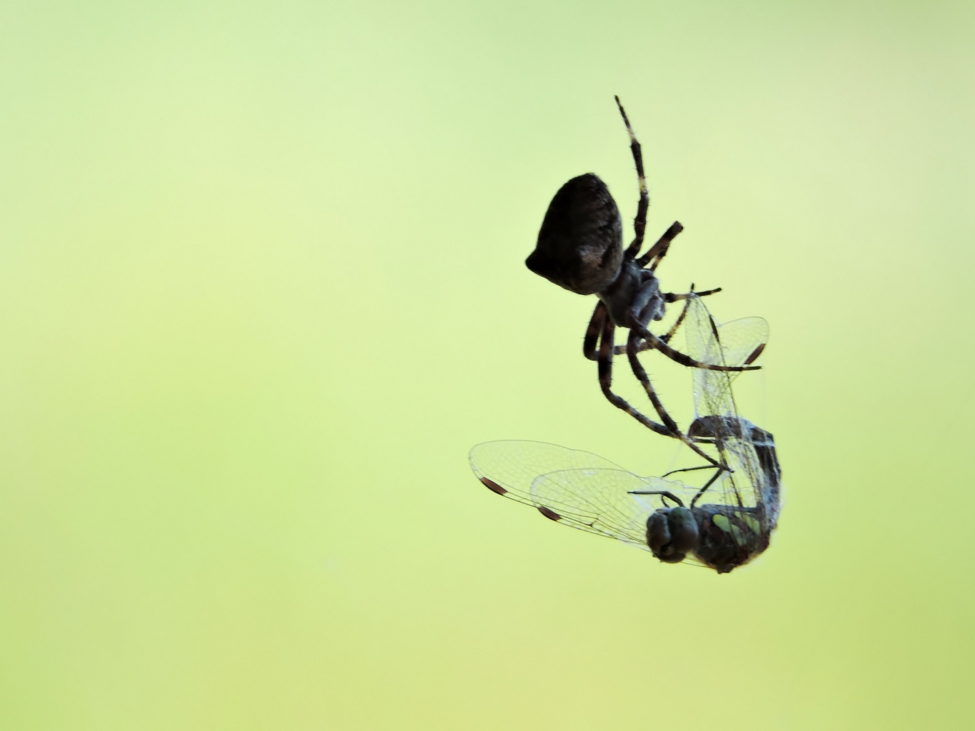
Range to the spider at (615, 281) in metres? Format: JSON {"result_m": 0.100}
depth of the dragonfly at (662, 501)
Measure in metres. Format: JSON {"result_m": 0.099}
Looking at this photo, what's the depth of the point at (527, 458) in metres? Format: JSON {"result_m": 0.102}
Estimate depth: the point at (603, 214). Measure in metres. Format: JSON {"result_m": 0.091}
